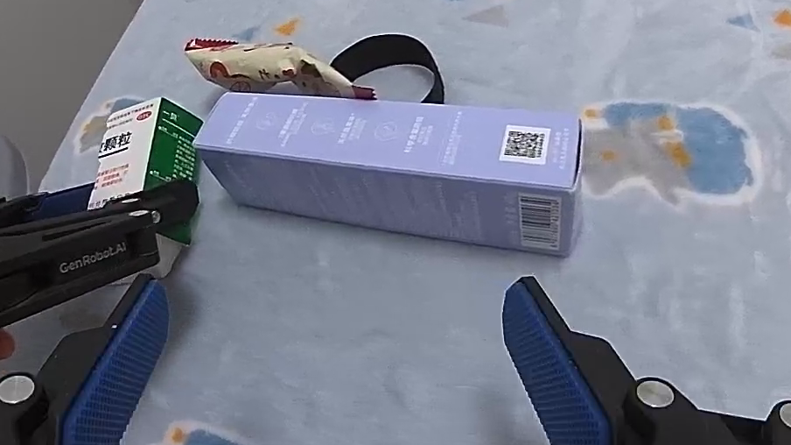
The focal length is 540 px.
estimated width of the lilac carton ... 2 inches
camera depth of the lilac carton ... 7 inches
